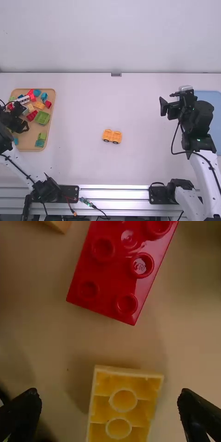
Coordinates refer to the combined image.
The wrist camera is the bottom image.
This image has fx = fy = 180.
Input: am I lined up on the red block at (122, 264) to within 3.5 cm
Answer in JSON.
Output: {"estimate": false}
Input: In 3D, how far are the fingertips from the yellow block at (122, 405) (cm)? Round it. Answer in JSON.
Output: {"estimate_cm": 1}
